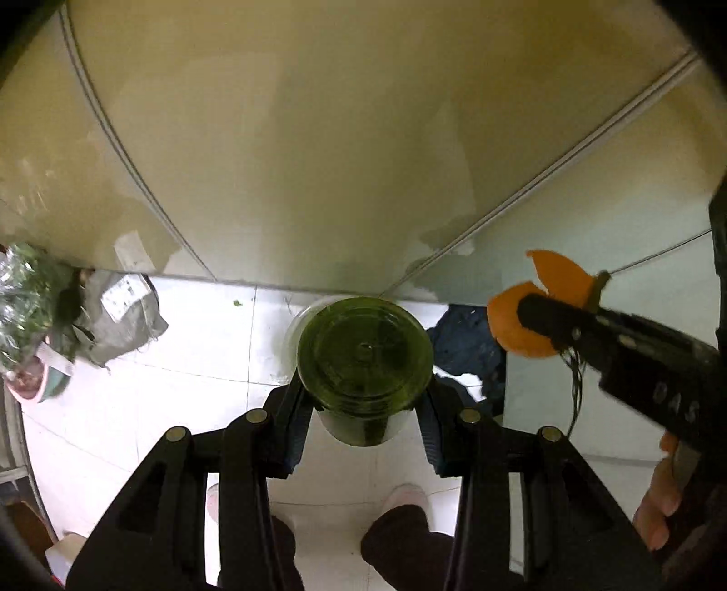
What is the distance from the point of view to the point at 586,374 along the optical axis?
0.367m

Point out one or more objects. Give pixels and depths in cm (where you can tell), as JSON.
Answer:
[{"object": "pale cabinet doors", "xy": [318, 137], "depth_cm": 16.7}, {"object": "green glass bottle", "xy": [364, 359]}, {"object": "white tiled floor", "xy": [191, 346], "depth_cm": 48.3}]

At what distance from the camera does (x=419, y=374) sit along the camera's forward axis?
88 millimetres

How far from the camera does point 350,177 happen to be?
214 millimetres

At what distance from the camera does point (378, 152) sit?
183 mm

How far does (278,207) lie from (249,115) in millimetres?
123

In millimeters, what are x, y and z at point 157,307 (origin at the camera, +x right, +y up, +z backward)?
(-436, -29, -473)

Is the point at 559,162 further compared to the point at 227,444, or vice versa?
the point at 559,162

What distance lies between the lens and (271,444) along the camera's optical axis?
0.226ft

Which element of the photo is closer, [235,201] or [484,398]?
[235,201]

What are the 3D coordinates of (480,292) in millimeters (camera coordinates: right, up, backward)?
(233, 2, -527)

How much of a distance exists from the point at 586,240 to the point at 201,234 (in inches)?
19.85

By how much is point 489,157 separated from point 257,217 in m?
0.235

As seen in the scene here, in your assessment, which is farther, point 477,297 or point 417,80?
point 477,297

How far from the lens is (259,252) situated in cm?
37.8

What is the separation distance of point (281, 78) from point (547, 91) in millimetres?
152

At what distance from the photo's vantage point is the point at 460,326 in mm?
626

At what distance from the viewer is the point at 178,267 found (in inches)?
17.14
